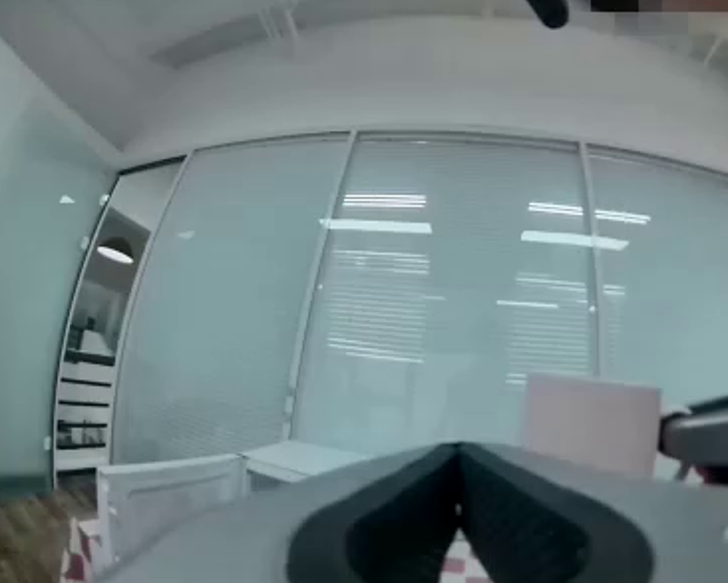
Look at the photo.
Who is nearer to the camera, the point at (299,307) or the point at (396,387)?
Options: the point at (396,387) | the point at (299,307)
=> the point at (396,387)
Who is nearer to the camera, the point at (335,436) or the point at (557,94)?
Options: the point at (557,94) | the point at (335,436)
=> the point at (335,436)
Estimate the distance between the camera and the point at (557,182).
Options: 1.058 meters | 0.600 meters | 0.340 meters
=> 1.058 meters
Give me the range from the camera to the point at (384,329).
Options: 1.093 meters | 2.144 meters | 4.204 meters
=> 1.093 meters
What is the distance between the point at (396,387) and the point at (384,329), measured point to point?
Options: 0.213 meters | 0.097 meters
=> 0.213 meters
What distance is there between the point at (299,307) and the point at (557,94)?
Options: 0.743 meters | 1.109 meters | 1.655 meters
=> 1.655 meters
